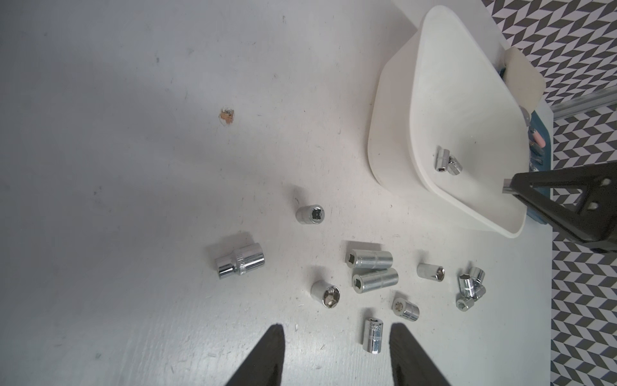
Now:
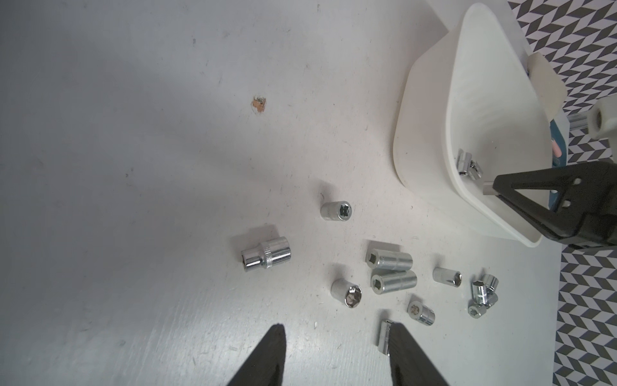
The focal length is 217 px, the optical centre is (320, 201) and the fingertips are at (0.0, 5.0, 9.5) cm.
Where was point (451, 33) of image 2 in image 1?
[413, 35]
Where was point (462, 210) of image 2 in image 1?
[440, 206]
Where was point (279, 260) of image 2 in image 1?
[252, 266]
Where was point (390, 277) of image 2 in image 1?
[371, 276]
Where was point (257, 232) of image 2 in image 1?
[231, 239]
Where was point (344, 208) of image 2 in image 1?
[317, 212]
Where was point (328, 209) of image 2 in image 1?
[302, 213]
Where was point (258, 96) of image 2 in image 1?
[226, 108]
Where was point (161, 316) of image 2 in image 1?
[136, 327]
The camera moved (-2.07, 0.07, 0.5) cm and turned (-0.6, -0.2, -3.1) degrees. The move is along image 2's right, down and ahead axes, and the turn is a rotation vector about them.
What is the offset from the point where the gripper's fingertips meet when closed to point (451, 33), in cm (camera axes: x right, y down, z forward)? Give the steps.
Same point in image 1: (413, 35)
Lens distortion: small
Without the rotation = (413, 35) rotated by (0.6, 0.2, 3.1) degrees = (424, 36)
Shift in x = 424 - 451 = -27 px
Pixels from centre = 424 - 320 = 104 px
Depth = (focal length * move right - pixels from centre * move ahead) / shift = (217 * (-2.07) - 104 * 0.5) / (-27) = (-449.19 - 52) / (-27) = -501.19 / (-27) = 18.6 cm
Right of the camera ≈ 11.2 cm
Down from the camera ≈ -13.6 cm
From the fingertips = (right, down, depth) - fingertips = (11.2, -13.6, 18.6) - (0.0, 5.0, 9.5) = (11.2, -18.6, 9.1) cm
Would closing now pinch that exact spot? no
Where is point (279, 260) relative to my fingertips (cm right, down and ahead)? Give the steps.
Same point in image 1: (252, 266)
Lens distortion: small
Without the rotation = (252, 266) rotated by (0.6, 0.2, 3.1) degrees = (250, 260)
Shift in x = 250 - 279 = -29 px
Pixels from centre = 250 - 320 = -70 px
Depth = (focal length * move right - pixels from centre * move ahead) / shift = (217 * (-2.07) - (-70) * 0.5) / (-29) = (-449.19 - (-35)) / (-29) = -414.19 / (-29) = 14.3 cm
Right of the camera ≈ -2.8 cm
Down from the camera ≈ 3.6 cm
From the fingertips = (right, down, depth) - fingertips = (-2.8, 3.6, 14.3) - (0.0, 5.0, 9.5) = (-2.8, -1.4, 4.8) cm
Would closing now pinch that exact spot? no
